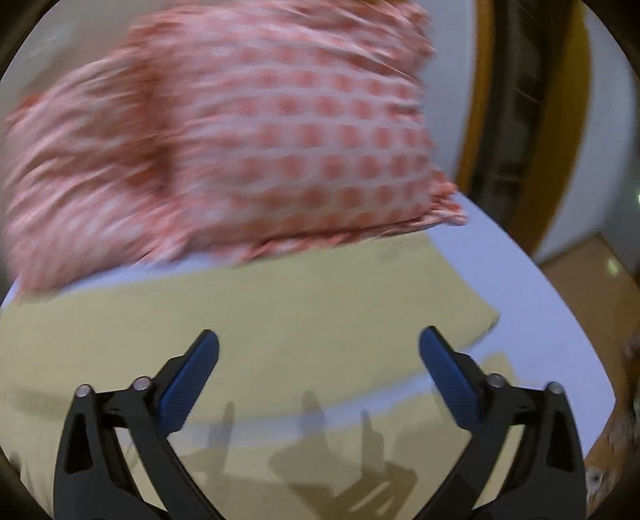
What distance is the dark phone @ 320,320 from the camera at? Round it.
No dark phone visible
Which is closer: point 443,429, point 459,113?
Point 443,429
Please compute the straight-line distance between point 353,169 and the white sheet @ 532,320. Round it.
28 centimetres
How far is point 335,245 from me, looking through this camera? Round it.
29 centimetres
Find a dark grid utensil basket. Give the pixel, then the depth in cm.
Not visible
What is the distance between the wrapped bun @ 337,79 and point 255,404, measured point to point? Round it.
Not in view
